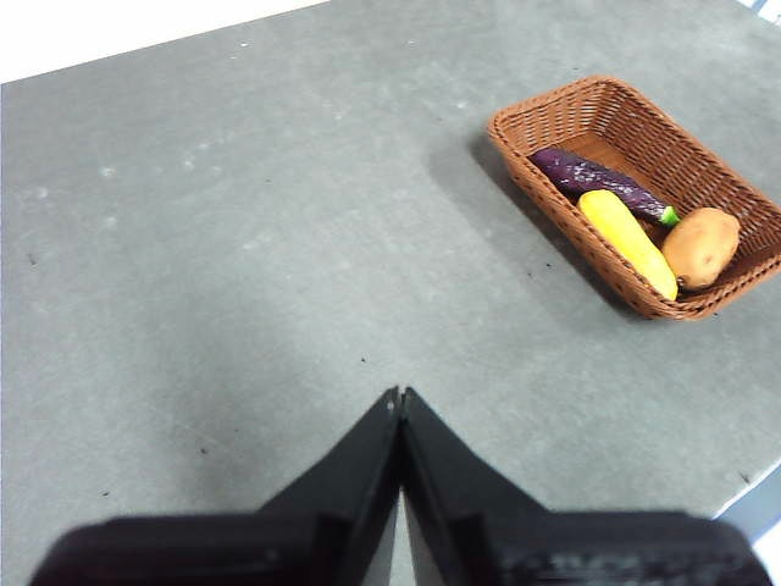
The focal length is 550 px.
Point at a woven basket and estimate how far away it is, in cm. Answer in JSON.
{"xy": [555, 116], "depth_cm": 62.6}
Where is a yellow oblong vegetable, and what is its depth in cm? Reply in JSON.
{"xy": [625, 238], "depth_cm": 50.9}
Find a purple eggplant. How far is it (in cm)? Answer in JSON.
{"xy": [592, 182], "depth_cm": 57.0}
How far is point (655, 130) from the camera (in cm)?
60.6
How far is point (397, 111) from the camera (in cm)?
67.3
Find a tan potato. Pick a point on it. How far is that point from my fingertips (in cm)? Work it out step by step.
Where the fingertips would meet: pixel (399, 405), depth ≈ 13.3 cm
Tan potato: pixel (702, 244), depth ≈ 50.6 cm
Forward = object depth - fingertip depth = 50.6 - 13.3 = 37.3 cm
Right of the fingertips ≈ 27.5 cm
Down from the fingertips ≈ -7.2 cm
Total distance = sqrt(forward^2 + right^2 + down^2) = sqrt(37.3^2 + 27.5^2 + (-7.2)^2) = 46.9 cm
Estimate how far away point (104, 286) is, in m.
0.51
